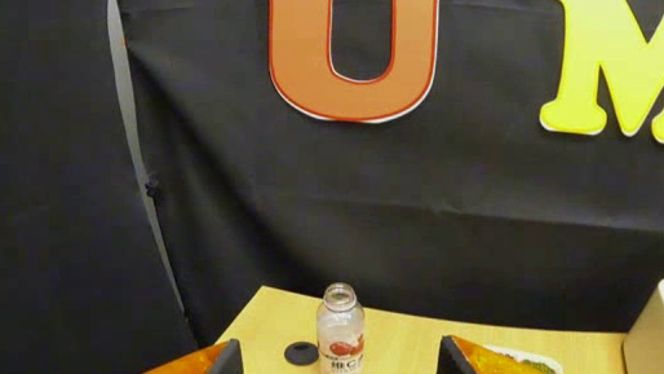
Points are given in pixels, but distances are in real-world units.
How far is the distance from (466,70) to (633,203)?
1.242 feet

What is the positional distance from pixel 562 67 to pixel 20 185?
89.1cm

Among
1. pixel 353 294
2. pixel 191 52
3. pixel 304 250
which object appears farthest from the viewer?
pixel 304 250

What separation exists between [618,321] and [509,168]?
424mm

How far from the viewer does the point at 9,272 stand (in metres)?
0.533

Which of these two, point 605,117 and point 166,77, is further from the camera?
point 166,77

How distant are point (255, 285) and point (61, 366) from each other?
0.478 meters

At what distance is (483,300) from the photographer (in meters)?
0.680

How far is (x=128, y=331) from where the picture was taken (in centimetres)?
77.2

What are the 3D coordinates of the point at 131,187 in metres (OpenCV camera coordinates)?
(-0.393, 0.002, 0.739)

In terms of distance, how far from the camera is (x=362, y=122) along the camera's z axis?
654 millimetres

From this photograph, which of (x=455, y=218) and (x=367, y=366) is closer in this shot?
(x=367, y=366)

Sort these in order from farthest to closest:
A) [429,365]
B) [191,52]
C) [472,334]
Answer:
[191,52]
[472,334]
[429,365]

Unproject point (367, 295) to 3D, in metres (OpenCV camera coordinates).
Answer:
(0.064, 0.229, 0.740)

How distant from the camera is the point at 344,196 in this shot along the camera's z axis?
2.288 feet

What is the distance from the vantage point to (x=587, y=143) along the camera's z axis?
557 mm

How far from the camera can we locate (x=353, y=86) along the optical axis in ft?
2.079

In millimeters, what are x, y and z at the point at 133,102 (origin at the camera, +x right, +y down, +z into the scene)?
(-381, -179, 708)

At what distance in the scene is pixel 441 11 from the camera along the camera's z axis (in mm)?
554

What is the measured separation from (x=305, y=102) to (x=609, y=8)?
1.731 feet

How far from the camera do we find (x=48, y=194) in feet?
1.930

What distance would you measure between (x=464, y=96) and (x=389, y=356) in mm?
459

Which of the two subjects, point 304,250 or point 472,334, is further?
point 304,250
